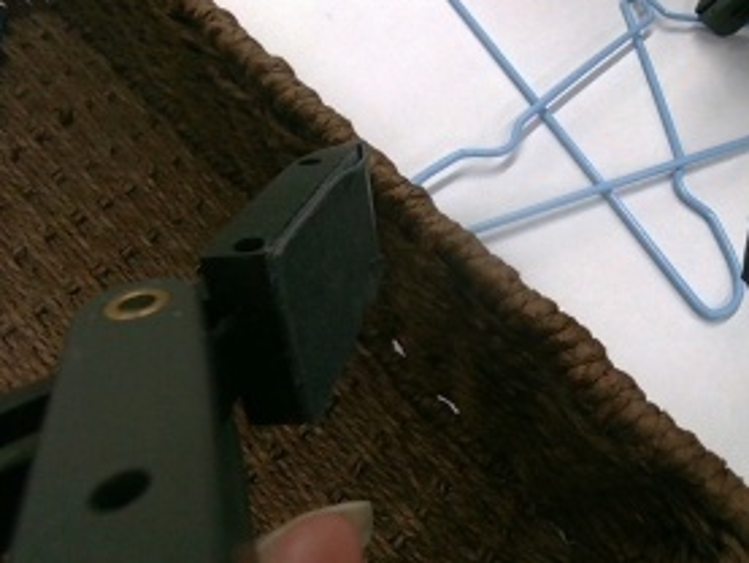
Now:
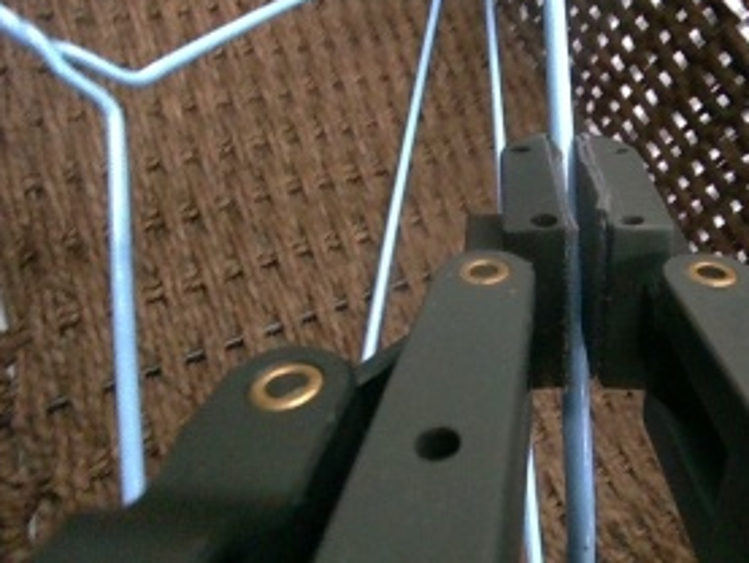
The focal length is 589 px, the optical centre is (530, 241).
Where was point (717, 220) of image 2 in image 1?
hidden
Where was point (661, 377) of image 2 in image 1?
on the gripper
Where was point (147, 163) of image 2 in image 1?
out of view
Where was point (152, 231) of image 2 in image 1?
out of view
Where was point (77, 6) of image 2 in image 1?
out of view
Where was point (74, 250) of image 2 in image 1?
out of view
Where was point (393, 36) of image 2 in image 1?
out of view
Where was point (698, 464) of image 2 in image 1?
on the gripper
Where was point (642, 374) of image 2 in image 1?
on the gripper
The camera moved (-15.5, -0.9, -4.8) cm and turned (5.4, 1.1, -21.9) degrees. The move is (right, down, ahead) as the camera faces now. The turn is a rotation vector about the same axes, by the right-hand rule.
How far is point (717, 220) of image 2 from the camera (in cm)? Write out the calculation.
Match in image 1: hidden, so can't triangulate
Depth ≈ 25.0 cm
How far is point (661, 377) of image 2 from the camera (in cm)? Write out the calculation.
Match in image 1: it moves with the camera, so can't triangulate
Depth ≈ 8.6 cm
